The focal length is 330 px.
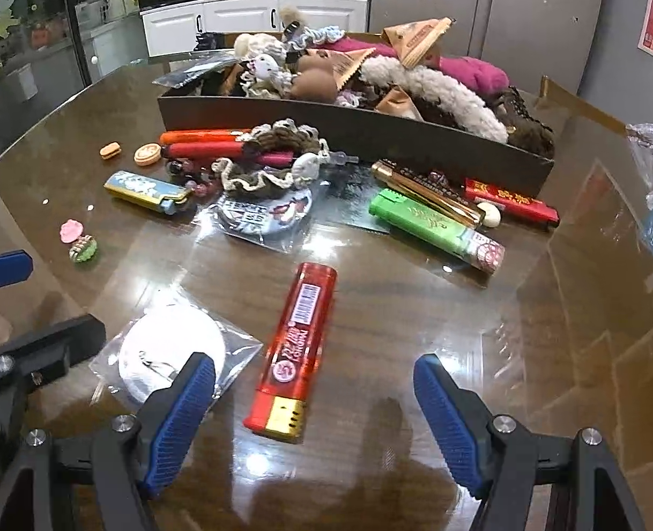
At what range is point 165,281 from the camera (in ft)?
0.531

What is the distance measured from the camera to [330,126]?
0.214 m

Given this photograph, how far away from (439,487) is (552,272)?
0.491 ft

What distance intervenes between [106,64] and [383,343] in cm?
226.6

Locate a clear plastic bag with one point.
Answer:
(175, 347)

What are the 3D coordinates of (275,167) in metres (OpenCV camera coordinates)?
(-0.035, -0.068, 0.219)

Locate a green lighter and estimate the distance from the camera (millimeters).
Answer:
(432,226), 177 millimeters

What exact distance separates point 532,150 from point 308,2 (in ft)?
5.372

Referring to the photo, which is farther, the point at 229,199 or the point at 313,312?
the point at 229,199

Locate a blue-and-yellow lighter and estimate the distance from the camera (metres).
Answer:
(145, 191), 0.189 metres

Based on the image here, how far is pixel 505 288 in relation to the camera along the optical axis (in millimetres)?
168

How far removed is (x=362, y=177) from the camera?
0.736ft

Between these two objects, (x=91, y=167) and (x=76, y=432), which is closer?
(x=76, y=432)

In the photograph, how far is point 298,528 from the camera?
0.094m

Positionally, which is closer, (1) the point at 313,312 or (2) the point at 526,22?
(1) the point at 313,312

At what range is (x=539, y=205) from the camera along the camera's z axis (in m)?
0.200

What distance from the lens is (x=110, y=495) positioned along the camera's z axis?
0.143ft

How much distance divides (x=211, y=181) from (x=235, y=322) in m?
0.103

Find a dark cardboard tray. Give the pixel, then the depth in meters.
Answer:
[373, 130], 0.208 meters

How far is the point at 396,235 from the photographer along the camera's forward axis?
0.190 metres

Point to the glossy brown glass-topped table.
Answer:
[427,304]

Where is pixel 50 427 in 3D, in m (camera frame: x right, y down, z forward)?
(-0.134, 0.080, 0.103)
